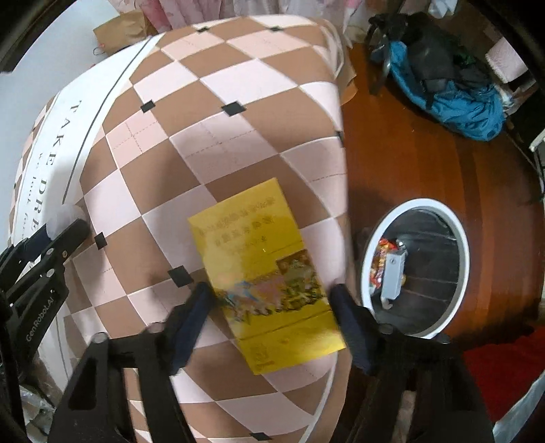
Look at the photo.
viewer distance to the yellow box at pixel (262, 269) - 107 millimeters
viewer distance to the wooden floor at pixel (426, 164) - 541 millimeters
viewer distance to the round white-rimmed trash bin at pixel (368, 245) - 276 millimeters
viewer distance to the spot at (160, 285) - 120 millimeters
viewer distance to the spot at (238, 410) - 110 millimeters
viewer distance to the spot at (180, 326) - 77 millimeters
